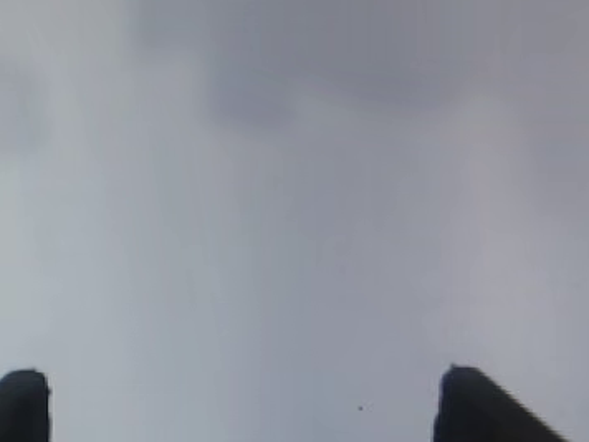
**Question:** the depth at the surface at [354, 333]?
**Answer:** Depth: 269 mm.

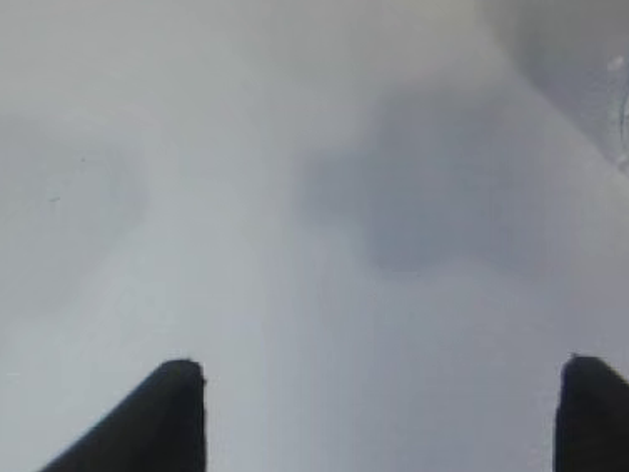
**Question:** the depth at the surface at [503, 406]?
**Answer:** Depth: 275 mm.

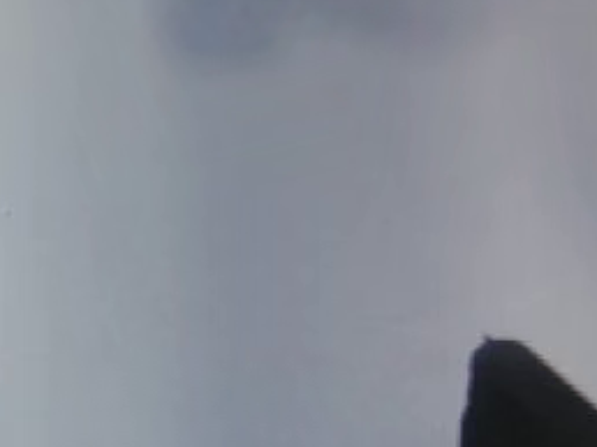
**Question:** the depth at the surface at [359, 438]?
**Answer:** Depth: 272 mm.

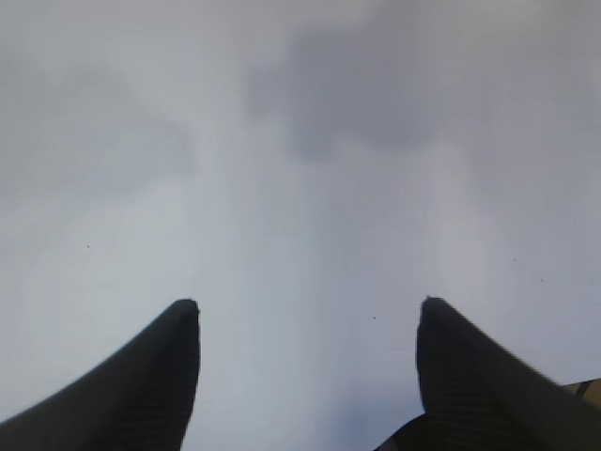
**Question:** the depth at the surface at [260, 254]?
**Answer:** Depth: 257 mm.

